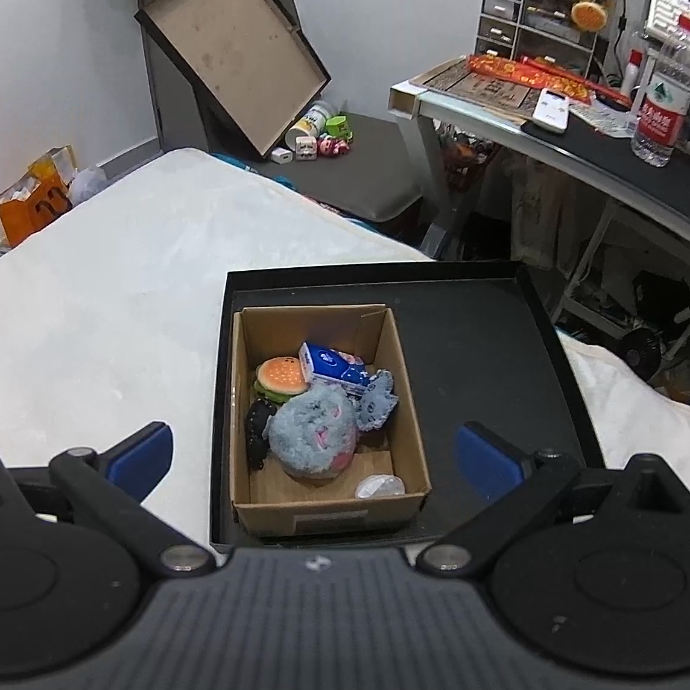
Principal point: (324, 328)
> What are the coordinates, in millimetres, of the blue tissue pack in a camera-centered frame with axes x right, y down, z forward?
(19, 50, 441)
